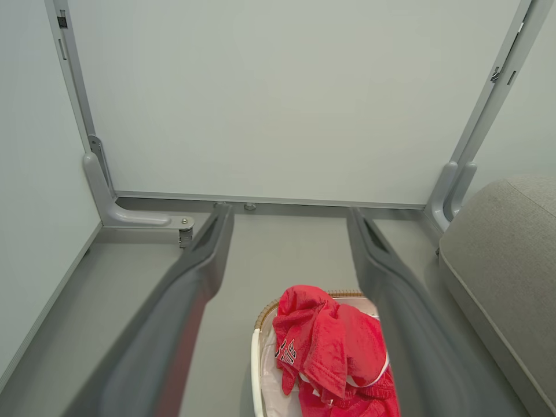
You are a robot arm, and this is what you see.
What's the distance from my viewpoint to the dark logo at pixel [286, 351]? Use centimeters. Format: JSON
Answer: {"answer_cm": 43.4}
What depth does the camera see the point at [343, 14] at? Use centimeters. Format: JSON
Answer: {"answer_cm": 61.8}
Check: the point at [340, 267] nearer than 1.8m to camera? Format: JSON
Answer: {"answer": true}
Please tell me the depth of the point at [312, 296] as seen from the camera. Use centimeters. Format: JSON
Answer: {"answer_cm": 42.7}
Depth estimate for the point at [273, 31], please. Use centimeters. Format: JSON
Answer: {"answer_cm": 62.8}
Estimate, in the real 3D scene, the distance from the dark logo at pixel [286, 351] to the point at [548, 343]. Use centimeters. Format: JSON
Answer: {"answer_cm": 41.9}
